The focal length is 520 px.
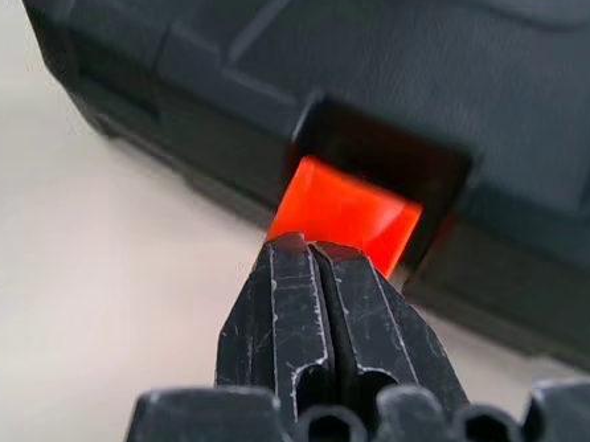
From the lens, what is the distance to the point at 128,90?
0.455 ft

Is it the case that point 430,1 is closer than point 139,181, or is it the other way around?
point 430,1

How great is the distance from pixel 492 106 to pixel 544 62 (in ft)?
0.059

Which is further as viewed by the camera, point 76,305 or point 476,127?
point 76,305

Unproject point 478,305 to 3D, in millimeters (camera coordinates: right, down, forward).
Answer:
(46, 21, 132)

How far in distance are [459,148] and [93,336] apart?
0.115 meters

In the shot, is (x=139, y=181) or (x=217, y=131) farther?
(x=139, y=181)

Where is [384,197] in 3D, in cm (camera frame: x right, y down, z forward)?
(1.8, -0.5, 10.5)

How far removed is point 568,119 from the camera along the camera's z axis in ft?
0.375

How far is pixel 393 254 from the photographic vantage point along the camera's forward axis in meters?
0.105

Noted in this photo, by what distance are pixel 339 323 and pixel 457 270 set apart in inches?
2.57

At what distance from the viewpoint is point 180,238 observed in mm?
169

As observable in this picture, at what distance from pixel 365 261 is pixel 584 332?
0.065m

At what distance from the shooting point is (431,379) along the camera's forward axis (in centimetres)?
6.2

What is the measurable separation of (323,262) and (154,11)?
80 millimetres

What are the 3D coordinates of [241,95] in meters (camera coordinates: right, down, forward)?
(-0.012, -0.029, 0.121)

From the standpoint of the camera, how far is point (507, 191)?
0.107 meters

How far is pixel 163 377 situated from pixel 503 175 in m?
0.104

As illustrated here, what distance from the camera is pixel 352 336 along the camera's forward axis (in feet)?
0.218

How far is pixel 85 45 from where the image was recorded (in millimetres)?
134

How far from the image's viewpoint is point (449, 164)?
0.369 feet
